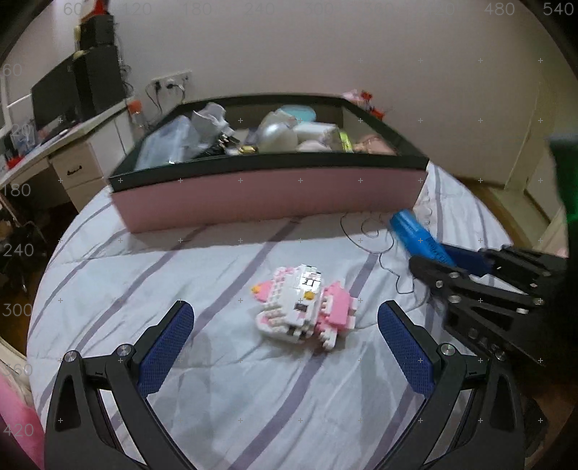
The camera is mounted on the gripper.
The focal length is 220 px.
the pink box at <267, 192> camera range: 16 centimetres.
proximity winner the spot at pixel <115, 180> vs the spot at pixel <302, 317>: The spot at pixel <302, 317>.
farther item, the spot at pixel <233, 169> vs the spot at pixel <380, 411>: The spot at pixel <233, 169>.
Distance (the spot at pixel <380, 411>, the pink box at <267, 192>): 16 centimetres.
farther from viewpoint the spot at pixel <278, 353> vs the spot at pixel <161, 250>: The spot at pixel <161, 250>.
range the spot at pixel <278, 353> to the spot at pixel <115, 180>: 17 centimetres.
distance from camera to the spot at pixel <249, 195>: 16 centimetres.
